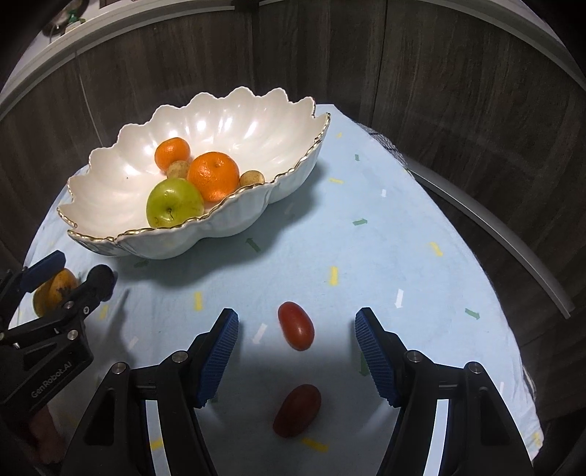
- estimated width of the red grape tomato seen at (296, 330) (inches): 0.7
- the red grape tomato seen at (296, 330) depth estimate (inches): 4.8
- the red grape tomato seen at (296, 330) size along longest axis (inches): 1.2
- distance from the light blue cloth seen at (384, 256) to the red grape tomato seen at (296, 330) (inches): 3.5
- point-to-point distance the green apple seen at (173, 207)–the white scalloped bowl seen at (110, 204) (inches): 5.1
